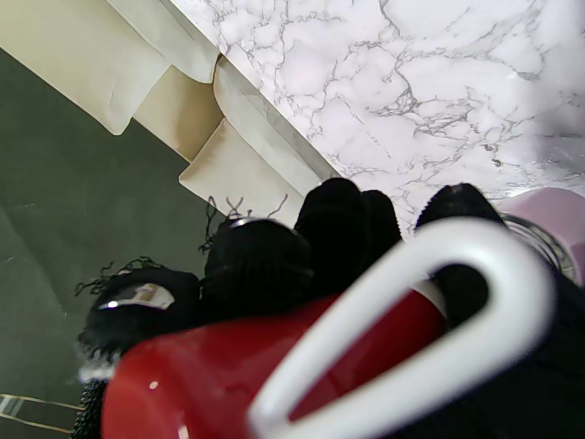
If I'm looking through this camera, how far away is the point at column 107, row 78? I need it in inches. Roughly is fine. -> 20 in
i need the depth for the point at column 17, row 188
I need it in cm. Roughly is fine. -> 45 cm
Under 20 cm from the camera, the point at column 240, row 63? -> no
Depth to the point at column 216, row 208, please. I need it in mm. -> 667 mm
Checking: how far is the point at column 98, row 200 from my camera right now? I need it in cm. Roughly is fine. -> 53 cm
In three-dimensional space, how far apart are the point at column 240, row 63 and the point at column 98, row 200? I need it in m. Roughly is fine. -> 0.31 m
